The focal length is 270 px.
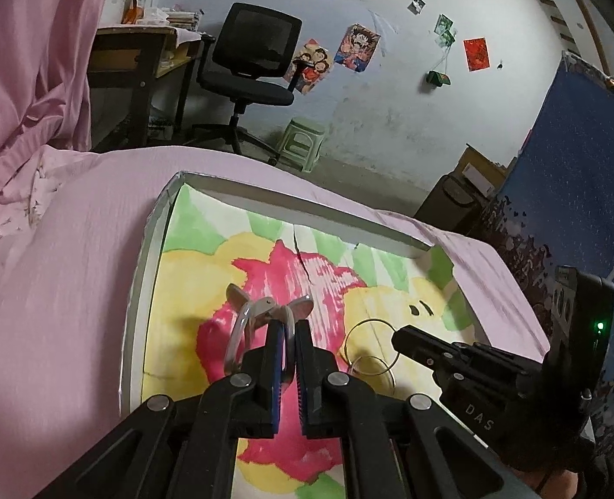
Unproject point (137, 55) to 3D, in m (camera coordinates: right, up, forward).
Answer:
(-0.416, 0.505, 0.438)

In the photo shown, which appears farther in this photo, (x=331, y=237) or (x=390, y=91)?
(x=390, y=91)

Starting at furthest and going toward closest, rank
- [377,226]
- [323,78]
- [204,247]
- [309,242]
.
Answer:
[323,78], [377,226], [309,242], [204,247]

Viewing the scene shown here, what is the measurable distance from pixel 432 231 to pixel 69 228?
57.3cm

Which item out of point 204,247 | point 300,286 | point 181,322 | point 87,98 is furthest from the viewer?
point 87,98

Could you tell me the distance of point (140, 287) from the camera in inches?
5.01

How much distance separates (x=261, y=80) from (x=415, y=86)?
4.086ft

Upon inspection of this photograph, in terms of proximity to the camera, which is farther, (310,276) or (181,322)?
(310,276)

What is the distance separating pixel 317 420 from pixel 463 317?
305 mm

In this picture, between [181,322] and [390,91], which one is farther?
[390,91]

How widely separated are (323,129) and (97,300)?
178.6 cm

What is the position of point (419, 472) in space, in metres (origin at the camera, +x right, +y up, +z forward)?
(0.029, -0.054, 0.044)

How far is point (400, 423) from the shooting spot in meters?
0.062

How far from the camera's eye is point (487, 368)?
5.64 inches

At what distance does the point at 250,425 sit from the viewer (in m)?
0.061

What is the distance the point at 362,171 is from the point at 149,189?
7.325ft

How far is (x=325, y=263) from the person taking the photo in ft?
0.848

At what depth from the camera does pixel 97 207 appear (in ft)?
0.607

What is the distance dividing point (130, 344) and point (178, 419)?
0.065m

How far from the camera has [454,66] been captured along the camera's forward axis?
164.6 cm

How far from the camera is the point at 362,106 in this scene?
183.6 cm

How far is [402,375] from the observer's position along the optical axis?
19.9cm

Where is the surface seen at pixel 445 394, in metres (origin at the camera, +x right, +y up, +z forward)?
(0.078, -0.079, 0.117)
